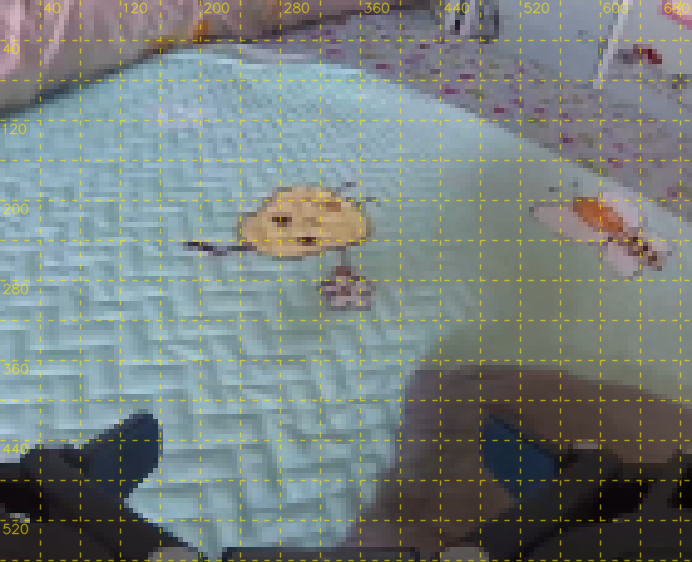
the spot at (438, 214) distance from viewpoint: 37.3 cm
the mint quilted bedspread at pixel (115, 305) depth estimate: 23.4 cm
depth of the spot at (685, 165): 78.4 cm
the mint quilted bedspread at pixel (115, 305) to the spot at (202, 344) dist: 5.2 cm
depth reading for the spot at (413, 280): 30.5 cm
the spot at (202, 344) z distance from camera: 23.1 cm
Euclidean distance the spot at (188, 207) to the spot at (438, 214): 18.5 cm
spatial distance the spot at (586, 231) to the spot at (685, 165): 60.7 cm
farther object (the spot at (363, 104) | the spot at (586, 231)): the spot at (363, 104)
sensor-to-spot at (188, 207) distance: 30.9 cm
